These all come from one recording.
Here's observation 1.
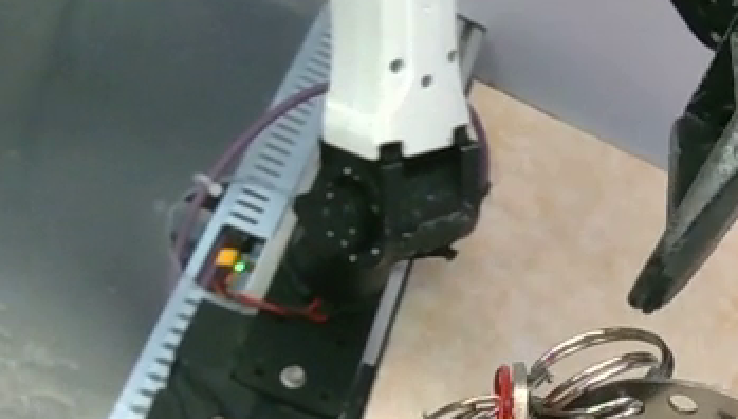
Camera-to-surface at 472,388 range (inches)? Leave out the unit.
23.6

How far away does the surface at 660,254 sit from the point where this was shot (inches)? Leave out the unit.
5.4

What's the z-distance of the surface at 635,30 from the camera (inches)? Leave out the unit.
30.0

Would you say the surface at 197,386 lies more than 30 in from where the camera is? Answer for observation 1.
no

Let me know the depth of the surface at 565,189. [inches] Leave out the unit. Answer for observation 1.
29.0

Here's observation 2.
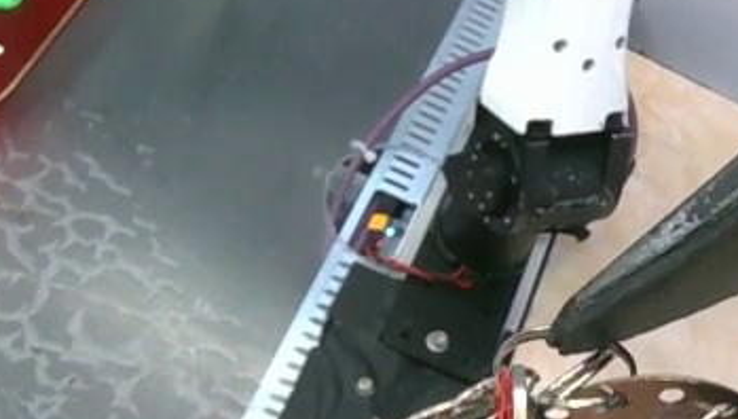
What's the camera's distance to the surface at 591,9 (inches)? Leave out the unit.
17.5

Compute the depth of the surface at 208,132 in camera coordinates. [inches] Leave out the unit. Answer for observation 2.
24.6

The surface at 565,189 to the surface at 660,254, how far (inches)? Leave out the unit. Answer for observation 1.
24.1

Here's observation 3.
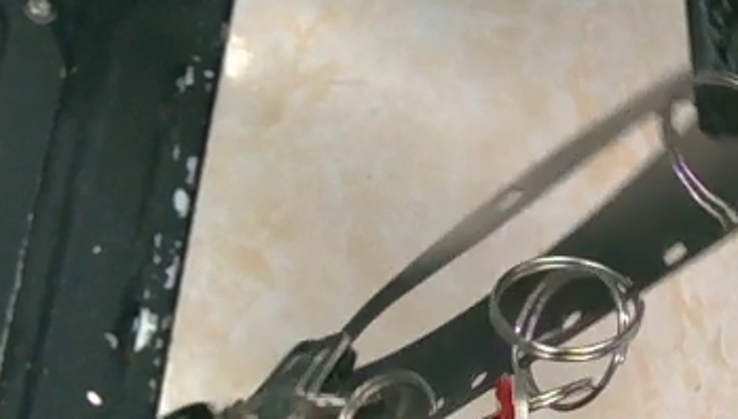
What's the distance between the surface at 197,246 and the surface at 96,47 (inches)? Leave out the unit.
3.8

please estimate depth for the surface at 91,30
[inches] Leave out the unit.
17.6

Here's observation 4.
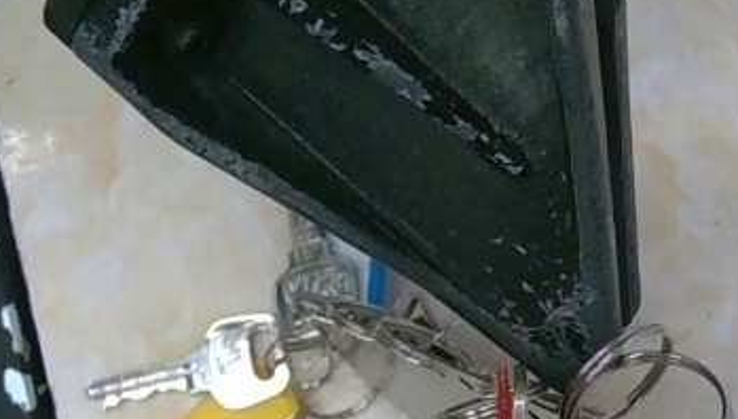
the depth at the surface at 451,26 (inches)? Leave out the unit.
4.7

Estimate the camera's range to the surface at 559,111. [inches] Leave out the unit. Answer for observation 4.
4.6

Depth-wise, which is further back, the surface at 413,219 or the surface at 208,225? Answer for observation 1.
surface at 208,225

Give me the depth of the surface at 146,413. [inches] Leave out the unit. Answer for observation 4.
10.0

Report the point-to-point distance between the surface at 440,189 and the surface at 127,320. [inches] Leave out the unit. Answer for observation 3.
6.6

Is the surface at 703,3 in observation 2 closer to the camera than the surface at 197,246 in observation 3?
no

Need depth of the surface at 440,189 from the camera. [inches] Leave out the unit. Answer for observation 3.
19.1

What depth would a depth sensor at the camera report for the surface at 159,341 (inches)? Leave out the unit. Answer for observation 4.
10.2

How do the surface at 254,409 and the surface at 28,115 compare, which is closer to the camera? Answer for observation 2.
surface at 254,409

